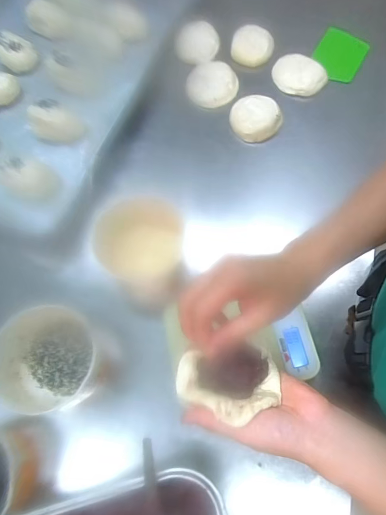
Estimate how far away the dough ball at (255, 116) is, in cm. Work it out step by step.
Endpoints: (229, 119), (282, 119)
True size ≈ 9.3 cm
Size in pixels = 282 - 229 = 53 px
Focal length ≈ 350 px
Distance = focal length · true size / size in pixels = 350 · 9.3 / 53 = 61.4 cm
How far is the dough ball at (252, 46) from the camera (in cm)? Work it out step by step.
Endpoints: (230, 46), (274, 46)
True size ≈ 8.4 cm
Size in pixels = 274 - 230 = 44 px
Distance = focal length · true size / size in pixels = 350 · 8.4 / 44 = 66.8 cm
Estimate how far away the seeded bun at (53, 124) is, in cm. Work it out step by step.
Endpoints: (27, 108), (80, 139)
True size ≈ 10.4 cm
Size in pixels = √((80 - 27)² + (139 - 108)²) = 61 px
Distance = focal length · true size / size in pixels = 350 · 10.4 / 61 = 59.7 cm
